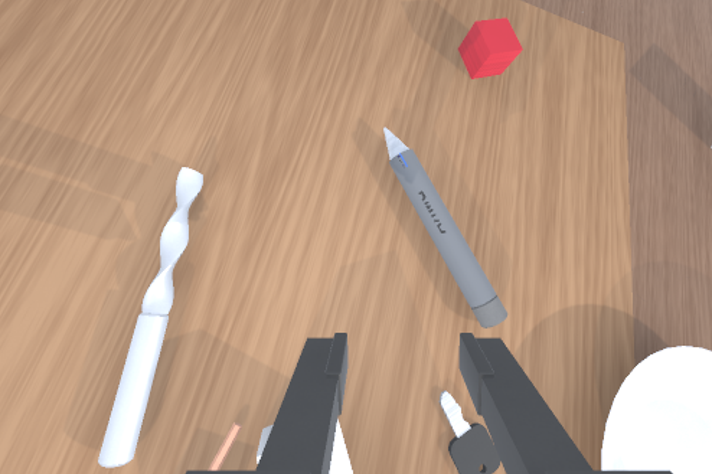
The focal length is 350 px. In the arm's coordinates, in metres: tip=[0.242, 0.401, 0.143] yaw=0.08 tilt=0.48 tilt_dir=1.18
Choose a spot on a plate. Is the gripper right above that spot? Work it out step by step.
Plate: at (705, 440)
Where the gripper would land: (368, 339)
Gap right in the image ≈ 0.205 m
Gap up in the image ≈ -0.059 m
Image right, in the arm's axes = (cos(yaw), sin(yaw)) = (cos(0.08), sin(0.08)) = (0.997, 0.080)
Image up, in the arm's axes = (-sin(yaw), cos(yaw)) = (-0.080, 0.997)
Move = gap right · image right + gap up · image up = 0.205 · (0.997, 0.080) + (-0.059) · (-0.080, 0.997) = (0.209, -0.042) m
Target = tip + move = (0.242, 0.401) + (0.209, -0.042) = (0.451, 0.359) m
Length of the move = √(0.209² + (-0.042)²) = 0.213 m
Lined up (within 0.02 m)? 0.213 ≥ 0.02, so no
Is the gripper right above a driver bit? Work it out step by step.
Driver bit: at (225, 447)
Where the gripper would land: (368, 339)
Gap right in the image ≈ -0.066 m
Gap up in the image ≈ -0.044 m
Image right, in the arm's axes = (cos(yaw), sin(yaw)) = (cos(0.08), sin(0.08)) = (0.997, 0.080)
Image up, in the arm's axes = (-sin(yaw), cos(yaw)) = (-0.080, 0.997)
Move = gap right · image right + gap up · image up = -0.066 · (0.997, 0.080) + (-0.044) · (-0.080, 0.997) = (-0.062, -0.049) m
Target = tip + move = (0.242, 0.401) + (-0.062, -0.049) = (0.180, 0.352) m
Length of the move = √((-0.062)² + (-0.049)²) = 0.079 m
Lined up (within 0.02 m)? 0.079 ≥ 0.02, so no
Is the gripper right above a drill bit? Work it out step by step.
Drill bit: at (149, 333)
Where the gripper would land: (368, 339)
Gap right in the image ≈ -0.102 m
Gap up in the image ≈ 0.004 m
Image right, in the arm's axes = (cos(yaw), sin(yaw)) = (cos(0.08), sin(0.08)) = (0.997, 0.080)
Image up, in the arm's axes = (-sin(yaw), cos(yaw)) = (-0.080, 0.997)
Move = gap right · image right + gap up · image up = -0.102 · (0.997, 0.080) + 0.004 · (-0.080, 0.997) = (-0.102, -0.004) m
Target = tip + move = (0.242, 0.401) + (-0.102, -0.004) = (0.140, 0.397) m
Length of the move = √((-0.102)² + (-0.004)²) = 0.102 m
Lined up (within 0.02 m)? 0.102 ≥ 0.02, so no
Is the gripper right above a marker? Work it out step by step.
Marker: at (446, 234)
Where the gripper would land: (368, 339)
Gap right in the image ≈ 0.041 m
Gap up in the image ≈ 0.056 m
Image right, in the arm's axes = (cos(yaw), sin(yaw)) = (cos(0.08), sin(0.08)) = (0.997, 0.080)
Image up, in the arm's axes = (-sin(yaw), cos(yaw)) = (-0.080, 0.997)
Move = gap right · image right + gap up · image up = 0.041 · (0.997, 0.080) + 0.056 · (-0.080, 0.997) = (0.036, 0.059) m
Target = tip + move = (0.242, 0.401) + (0.036, 0.059) = (0.278, 0.460) m
Length of the move = √(0.036² + 0.059²) = 0.069 m
Lined up (within 0.02 m)? 0.069 ≥ 0.02, so no
